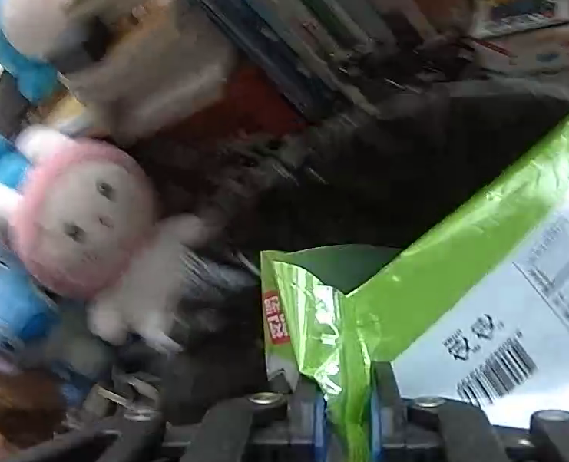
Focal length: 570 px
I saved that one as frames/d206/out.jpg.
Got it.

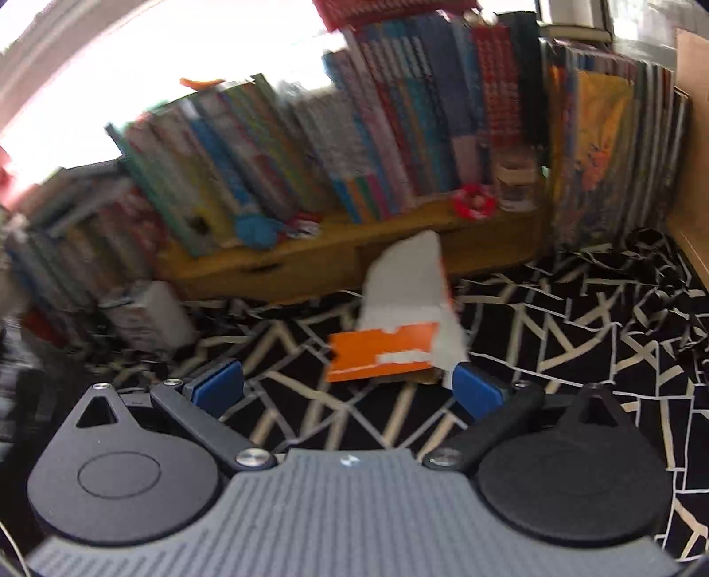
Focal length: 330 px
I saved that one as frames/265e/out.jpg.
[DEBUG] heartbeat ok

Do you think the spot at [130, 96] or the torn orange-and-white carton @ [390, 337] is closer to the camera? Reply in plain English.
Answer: The torn orange-and-white carton @ [390, 337] is closer to the camera.
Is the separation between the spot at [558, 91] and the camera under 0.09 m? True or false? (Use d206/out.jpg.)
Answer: false
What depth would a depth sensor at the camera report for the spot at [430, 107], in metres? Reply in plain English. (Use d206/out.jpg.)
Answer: Roughly 0.233 m.
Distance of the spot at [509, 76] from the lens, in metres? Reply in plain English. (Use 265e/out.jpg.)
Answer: I'd estimate 0.283 m.
